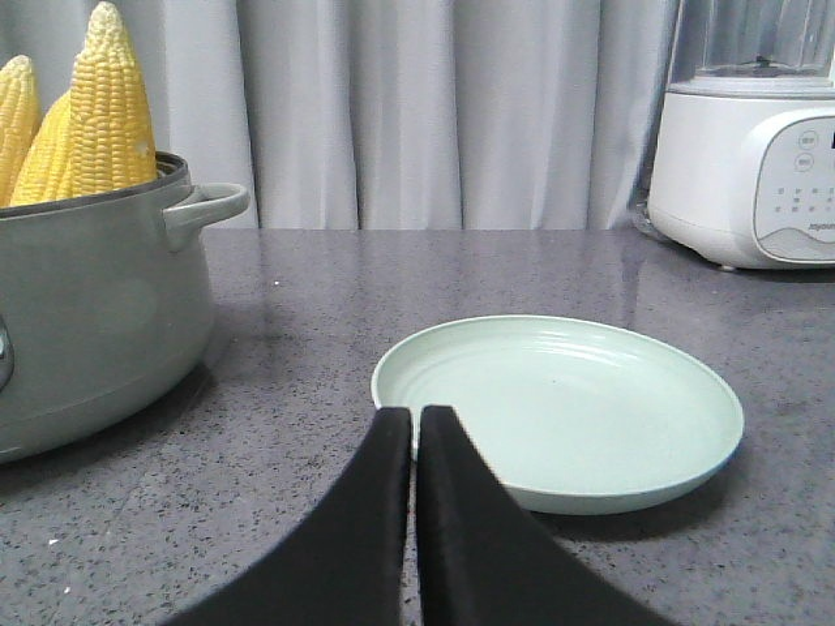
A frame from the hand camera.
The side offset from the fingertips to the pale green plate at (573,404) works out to 9.4 cm right.
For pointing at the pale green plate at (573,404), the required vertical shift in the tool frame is down.
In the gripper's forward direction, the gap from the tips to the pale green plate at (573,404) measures 23.1 cm.
